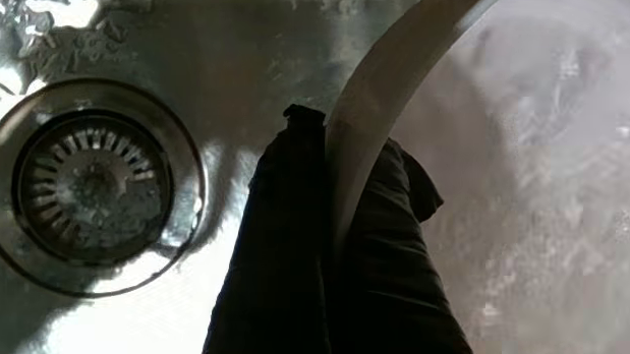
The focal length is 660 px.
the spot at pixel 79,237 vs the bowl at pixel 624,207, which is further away spot at pixel 79,237
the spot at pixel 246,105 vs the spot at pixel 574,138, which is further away spot at pixel 246,105
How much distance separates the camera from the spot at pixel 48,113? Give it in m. 0.323
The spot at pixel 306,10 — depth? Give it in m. 0.354
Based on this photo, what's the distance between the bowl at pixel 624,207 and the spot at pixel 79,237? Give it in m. 0.259
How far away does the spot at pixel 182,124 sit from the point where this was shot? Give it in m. 0.343
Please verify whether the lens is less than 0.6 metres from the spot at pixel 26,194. yes
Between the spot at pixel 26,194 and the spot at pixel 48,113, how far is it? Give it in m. 0.043
